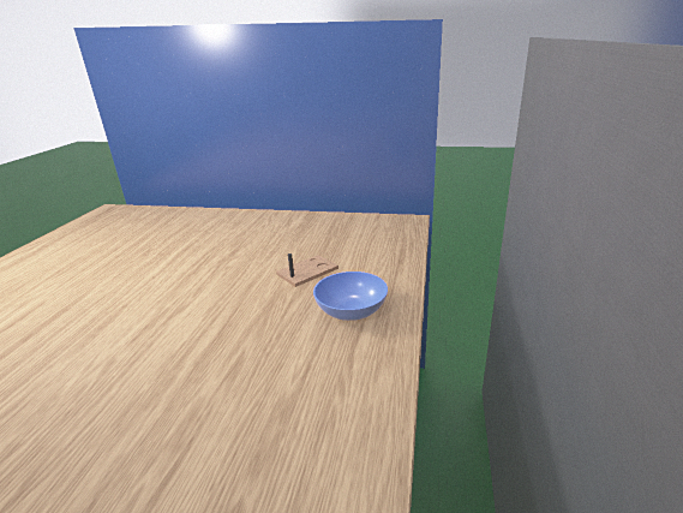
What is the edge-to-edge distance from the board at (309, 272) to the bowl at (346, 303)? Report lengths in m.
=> around 0.092 meters
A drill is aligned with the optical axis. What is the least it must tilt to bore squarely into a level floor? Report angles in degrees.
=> around 63 degrees
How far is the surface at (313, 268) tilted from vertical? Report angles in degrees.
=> around 86 degrees
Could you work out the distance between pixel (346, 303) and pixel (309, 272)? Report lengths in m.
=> around 0.159 meters
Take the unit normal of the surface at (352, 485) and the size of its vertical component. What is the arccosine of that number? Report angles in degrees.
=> around 0 degrees
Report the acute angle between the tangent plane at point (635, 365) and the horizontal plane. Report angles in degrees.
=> around 90 degrees
